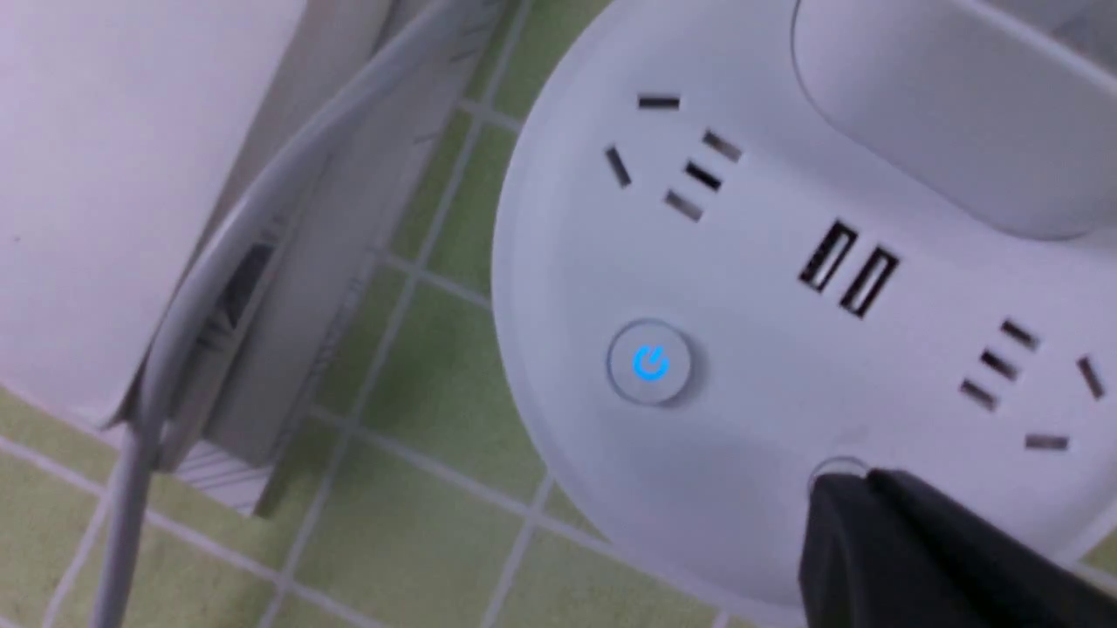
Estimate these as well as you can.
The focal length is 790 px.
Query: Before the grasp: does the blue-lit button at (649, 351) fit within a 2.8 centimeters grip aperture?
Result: Yep.
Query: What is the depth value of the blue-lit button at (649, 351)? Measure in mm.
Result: About 147 millimeters from the camera.
